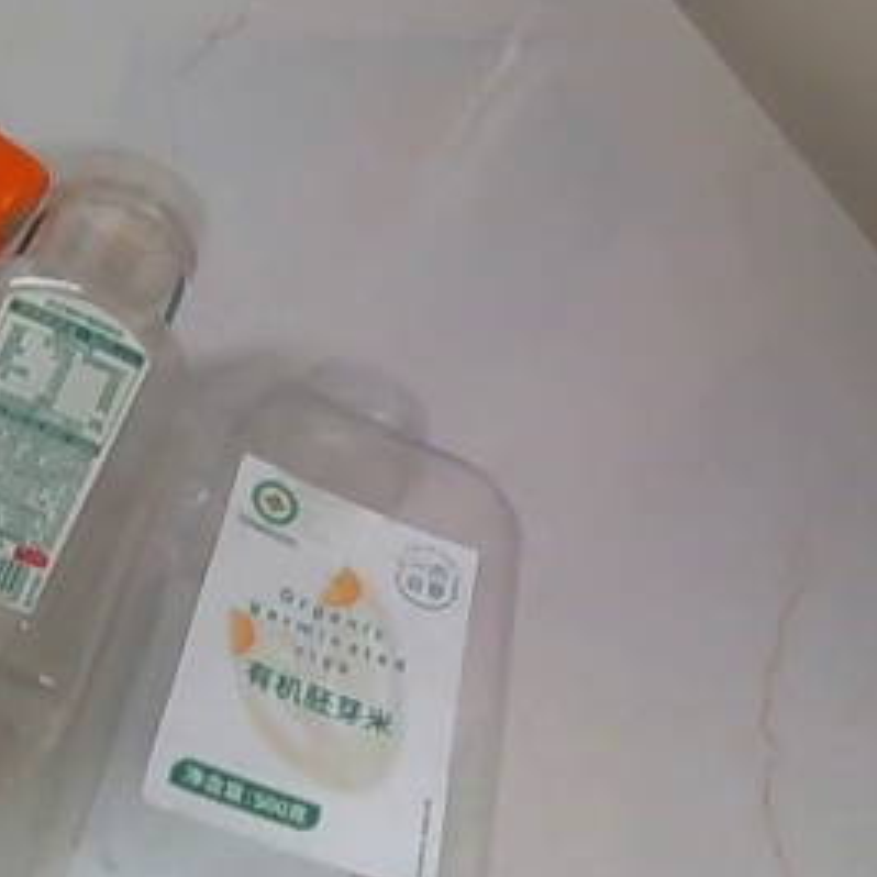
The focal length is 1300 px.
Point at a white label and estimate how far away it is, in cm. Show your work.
Location: (308, 726)
Opposite edges: (189, 630), (454, 711)
Size in the image = √((454 − 189)² + (711 − 630)²) = 277 px
Real size ≈ 5.8 cm
Depth = focal length × real size ÷ size in the image = 1300 × 5.8 ÷ 277 = 27.2 cm
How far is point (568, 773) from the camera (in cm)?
35.2
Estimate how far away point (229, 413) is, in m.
0.291
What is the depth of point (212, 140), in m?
0.418
